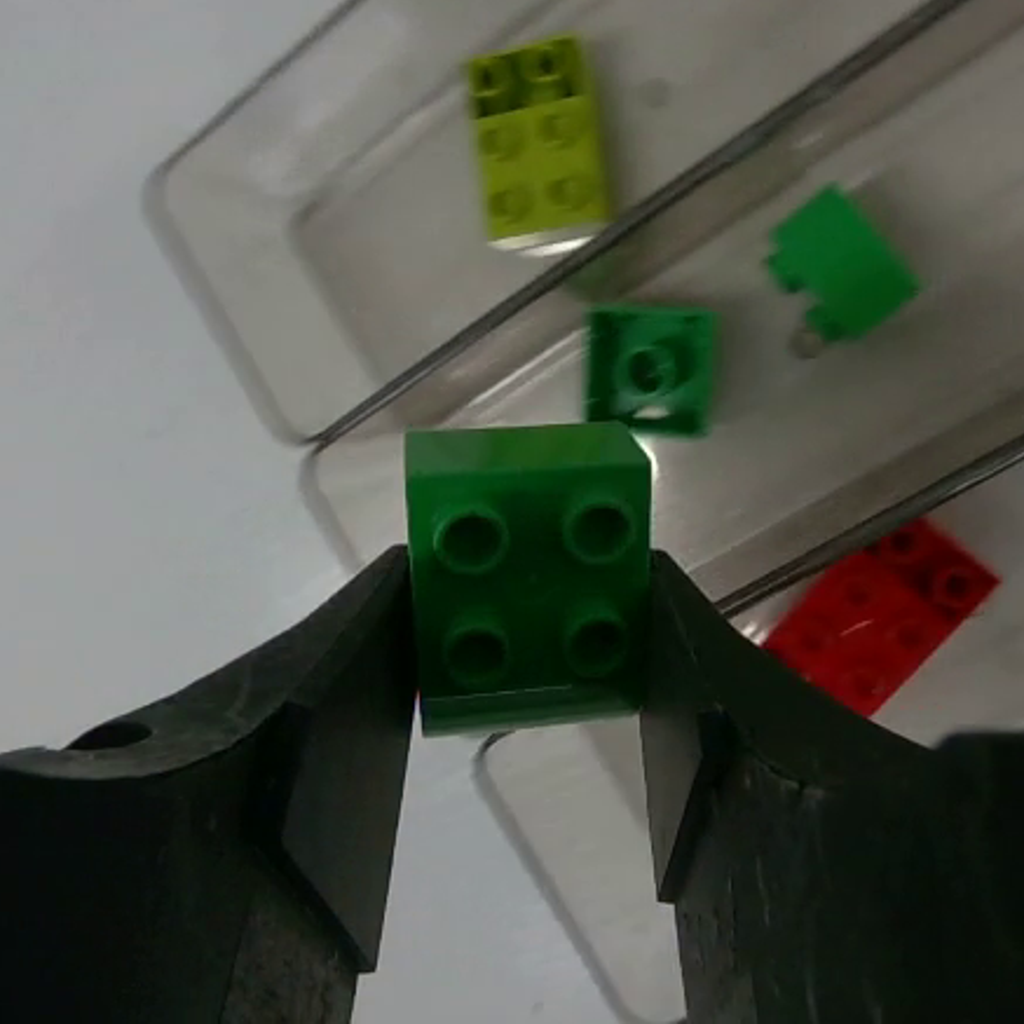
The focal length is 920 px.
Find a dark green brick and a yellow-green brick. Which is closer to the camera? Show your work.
Dark green brick: pixel (526, 568), depth: about 12.4 cm
Yellow-green brick: pixel (540, 139), depth: about 23.1 cm
Compare the depths: 12.4 < 23.1
Closer: dark green brick
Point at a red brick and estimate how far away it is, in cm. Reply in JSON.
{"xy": [882, 610], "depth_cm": 21.8}
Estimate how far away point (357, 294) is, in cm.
27.4
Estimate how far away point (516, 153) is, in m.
0.235
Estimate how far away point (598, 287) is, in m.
0.248
